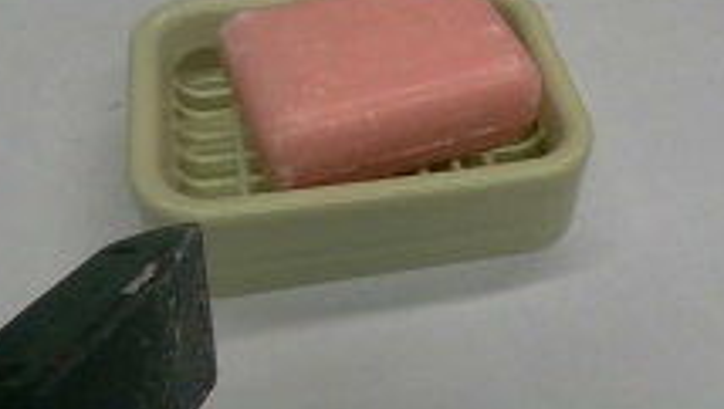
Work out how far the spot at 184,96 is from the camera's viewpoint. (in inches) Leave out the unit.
8.7
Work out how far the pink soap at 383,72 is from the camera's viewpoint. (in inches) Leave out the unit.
7.4
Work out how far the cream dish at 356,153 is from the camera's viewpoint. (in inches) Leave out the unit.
7.3
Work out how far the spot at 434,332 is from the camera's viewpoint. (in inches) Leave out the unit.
7.7
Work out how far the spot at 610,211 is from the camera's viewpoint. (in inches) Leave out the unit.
8.6
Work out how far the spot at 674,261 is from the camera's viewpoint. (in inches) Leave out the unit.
8.2
